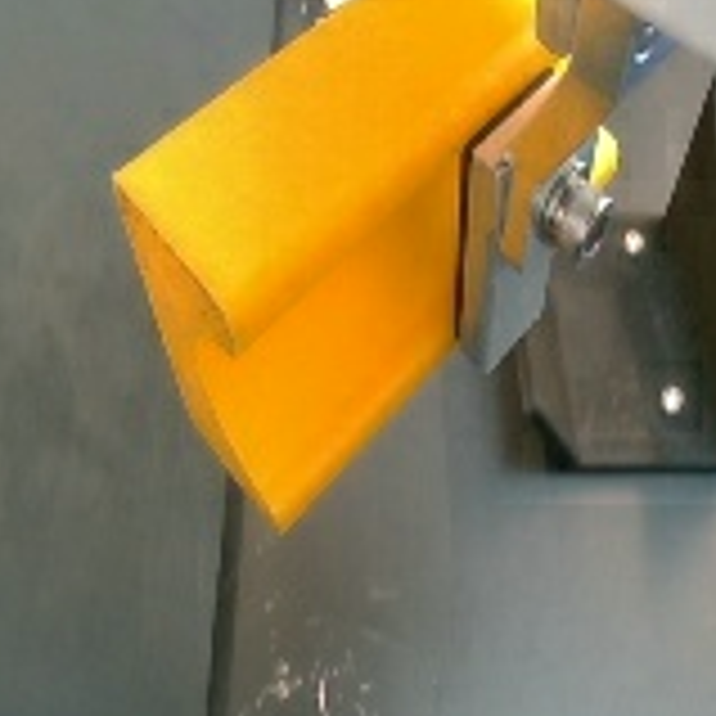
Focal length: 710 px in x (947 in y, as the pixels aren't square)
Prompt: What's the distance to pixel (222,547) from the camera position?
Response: 28.2 centimetres

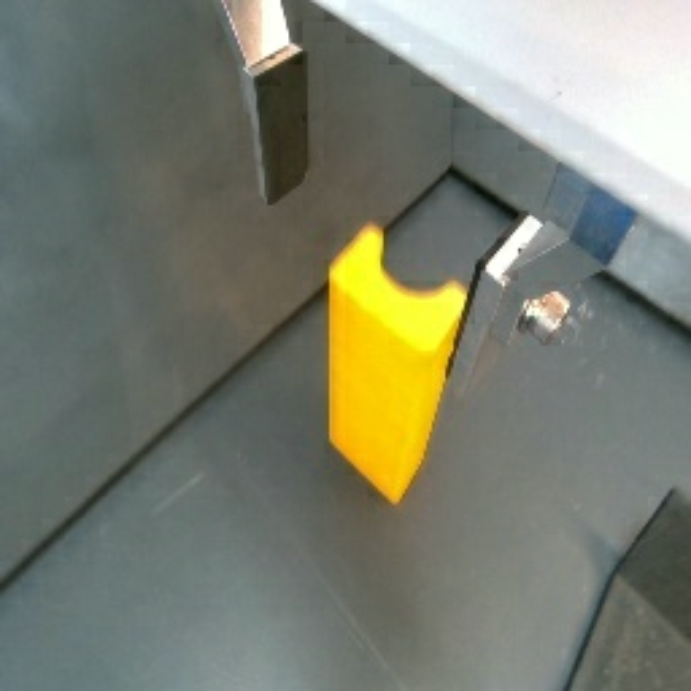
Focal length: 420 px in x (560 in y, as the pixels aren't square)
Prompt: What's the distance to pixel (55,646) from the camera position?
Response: 19.2 centimetres

